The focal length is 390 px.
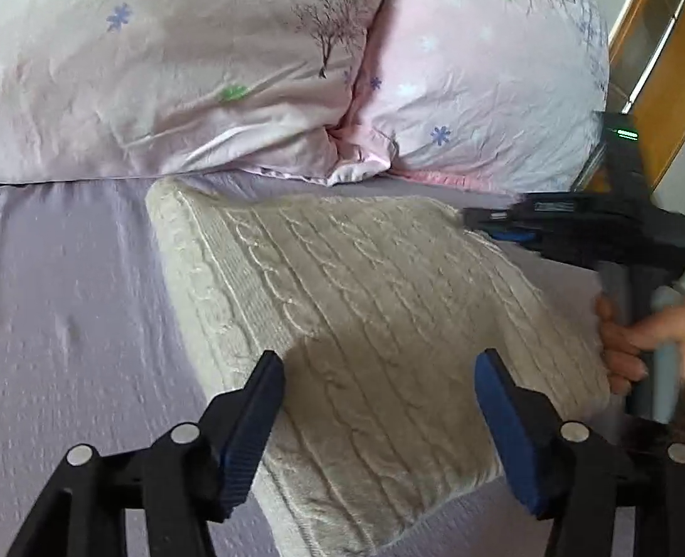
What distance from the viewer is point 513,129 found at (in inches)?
17.89

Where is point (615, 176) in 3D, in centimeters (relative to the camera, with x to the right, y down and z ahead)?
(18.2, -6.8, 20.5)

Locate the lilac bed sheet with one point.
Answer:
(19, 331)

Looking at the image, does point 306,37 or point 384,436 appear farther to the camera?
point 306,37

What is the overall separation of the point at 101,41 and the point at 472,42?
0.389 m

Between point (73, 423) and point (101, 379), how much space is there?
30mm

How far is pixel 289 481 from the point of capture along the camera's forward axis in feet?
0.391

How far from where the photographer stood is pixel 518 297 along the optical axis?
0.231 metres

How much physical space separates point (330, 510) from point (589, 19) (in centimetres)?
68.9

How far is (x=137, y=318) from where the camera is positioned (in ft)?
0.661

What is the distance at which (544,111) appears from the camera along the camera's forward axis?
0.452 meters

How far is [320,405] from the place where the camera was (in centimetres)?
14.1

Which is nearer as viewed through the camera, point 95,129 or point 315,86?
point 95,129

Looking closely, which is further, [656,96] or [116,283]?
[656,96]

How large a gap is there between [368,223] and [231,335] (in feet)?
0.383

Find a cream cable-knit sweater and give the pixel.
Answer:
(358,312)

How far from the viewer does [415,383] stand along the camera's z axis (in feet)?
0.526

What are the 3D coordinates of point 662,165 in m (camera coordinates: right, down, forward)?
(1.498, -0.532, 1.298)

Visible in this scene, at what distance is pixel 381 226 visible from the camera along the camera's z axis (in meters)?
0.236
